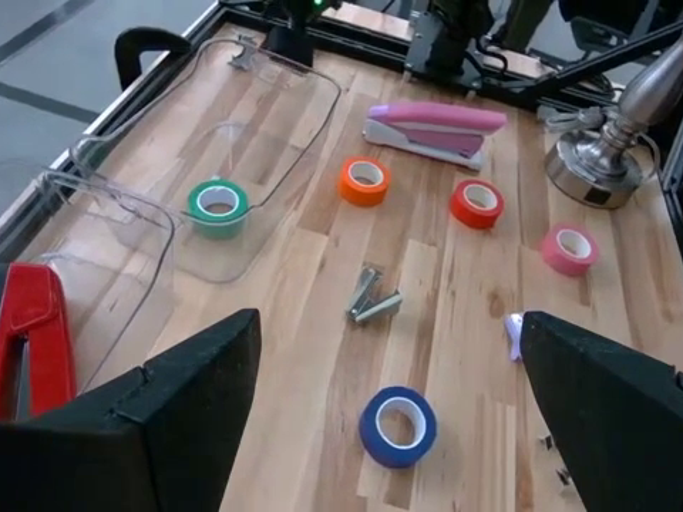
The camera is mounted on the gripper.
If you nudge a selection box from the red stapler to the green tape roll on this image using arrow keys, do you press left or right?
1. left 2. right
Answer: 2. right
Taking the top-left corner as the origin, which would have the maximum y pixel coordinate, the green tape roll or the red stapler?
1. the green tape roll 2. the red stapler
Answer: 2. the red stapler
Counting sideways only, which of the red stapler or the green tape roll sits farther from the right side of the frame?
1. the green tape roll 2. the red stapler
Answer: 2. the red stapler
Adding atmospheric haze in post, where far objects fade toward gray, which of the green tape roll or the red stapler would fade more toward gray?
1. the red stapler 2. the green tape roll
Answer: 2. the green tape roll
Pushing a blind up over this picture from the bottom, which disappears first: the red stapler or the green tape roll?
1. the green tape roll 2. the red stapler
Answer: 2. the red stapler
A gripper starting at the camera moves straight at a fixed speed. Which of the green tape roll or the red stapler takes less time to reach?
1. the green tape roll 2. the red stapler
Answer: 2. the red stapler
